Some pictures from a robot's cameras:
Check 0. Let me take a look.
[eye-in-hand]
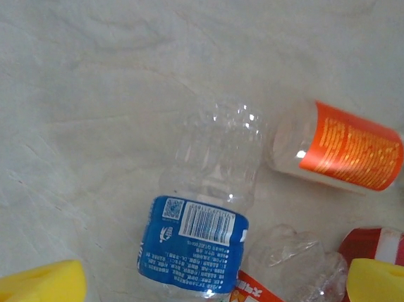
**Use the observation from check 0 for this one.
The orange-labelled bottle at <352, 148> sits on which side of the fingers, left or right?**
Hmm, right.

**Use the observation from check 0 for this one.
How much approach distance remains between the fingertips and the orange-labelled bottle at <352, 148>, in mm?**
Around 105 mm forward.

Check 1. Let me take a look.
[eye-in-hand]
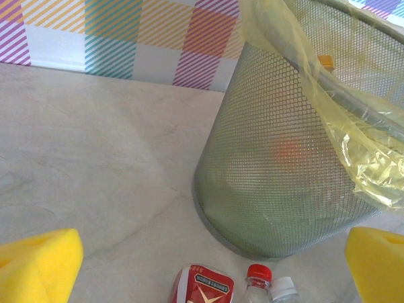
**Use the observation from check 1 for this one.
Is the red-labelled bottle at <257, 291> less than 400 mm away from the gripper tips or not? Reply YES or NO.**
YES.

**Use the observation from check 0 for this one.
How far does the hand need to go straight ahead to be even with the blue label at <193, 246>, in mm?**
47 mm forward.

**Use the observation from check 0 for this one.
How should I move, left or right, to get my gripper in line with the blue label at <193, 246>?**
Left for the blue label at <193, 246>.

